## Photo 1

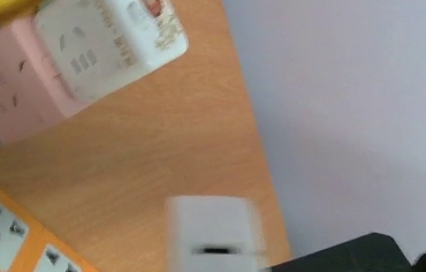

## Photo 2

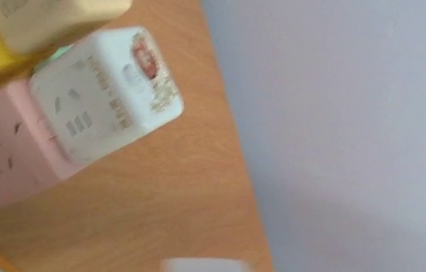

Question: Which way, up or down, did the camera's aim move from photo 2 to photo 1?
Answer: down

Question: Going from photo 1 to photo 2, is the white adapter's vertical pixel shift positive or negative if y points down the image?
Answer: positive

